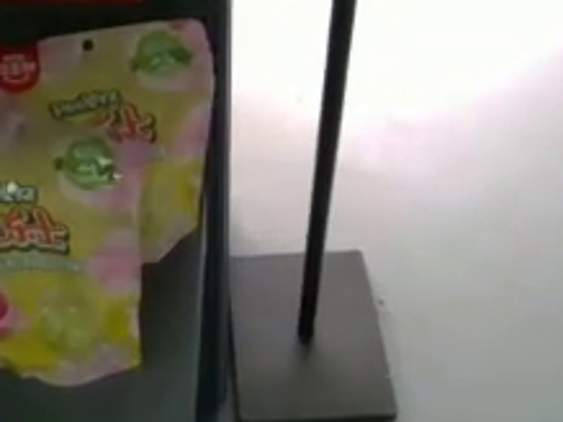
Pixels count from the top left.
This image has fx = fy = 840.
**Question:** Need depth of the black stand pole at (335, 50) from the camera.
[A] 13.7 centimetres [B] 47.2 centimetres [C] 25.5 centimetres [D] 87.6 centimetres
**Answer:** D

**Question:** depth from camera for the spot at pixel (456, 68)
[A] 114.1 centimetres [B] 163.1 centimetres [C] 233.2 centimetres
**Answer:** B

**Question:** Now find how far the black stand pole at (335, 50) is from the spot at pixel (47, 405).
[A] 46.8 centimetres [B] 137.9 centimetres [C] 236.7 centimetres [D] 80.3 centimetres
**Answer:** A

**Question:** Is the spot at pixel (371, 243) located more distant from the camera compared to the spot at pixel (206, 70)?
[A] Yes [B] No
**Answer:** A

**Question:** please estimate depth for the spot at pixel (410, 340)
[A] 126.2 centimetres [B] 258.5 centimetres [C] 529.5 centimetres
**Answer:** A

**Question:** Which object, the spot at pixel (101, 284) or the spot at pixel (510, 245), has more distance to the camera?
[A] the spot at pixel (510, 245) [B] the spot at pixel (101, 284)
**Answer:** A

